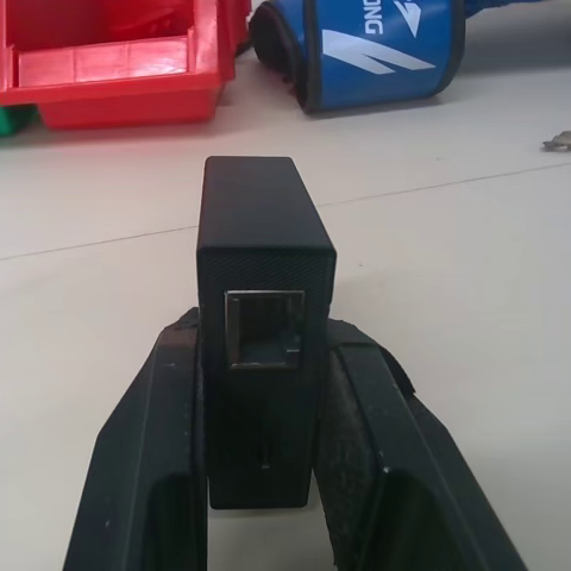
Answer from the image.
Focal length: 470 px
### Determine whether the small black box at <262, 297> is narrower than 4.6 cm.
yep

